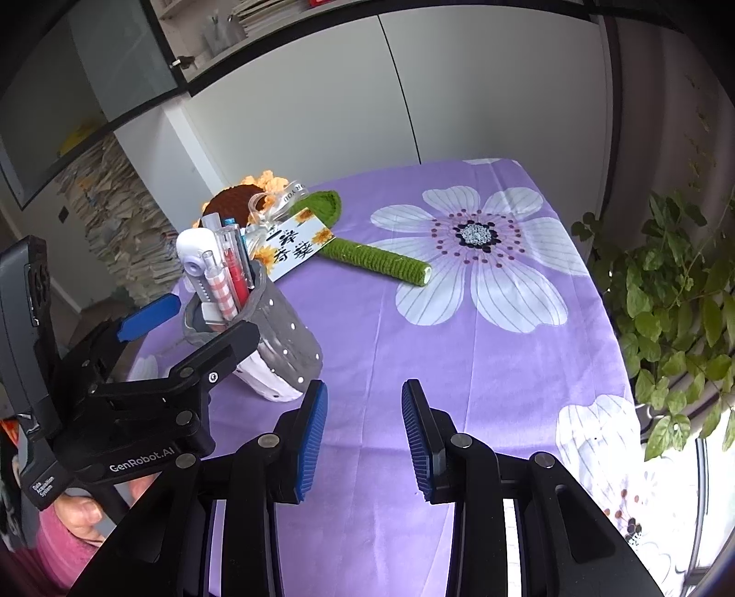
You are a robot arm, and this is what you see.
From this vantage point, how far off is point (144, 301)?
129.4 cm

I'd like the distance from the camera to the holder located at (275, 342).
17.8 cm

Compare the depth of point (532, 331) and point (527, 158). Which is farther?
Point (527, 158)

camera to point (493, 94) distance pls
42.7 cm

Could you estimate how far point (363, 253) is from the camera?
27.3 cm

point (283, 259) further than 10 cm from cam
Yep

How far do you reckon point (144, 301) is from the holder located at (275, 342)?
167.4 cm

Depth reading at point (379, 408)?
19.5 cm

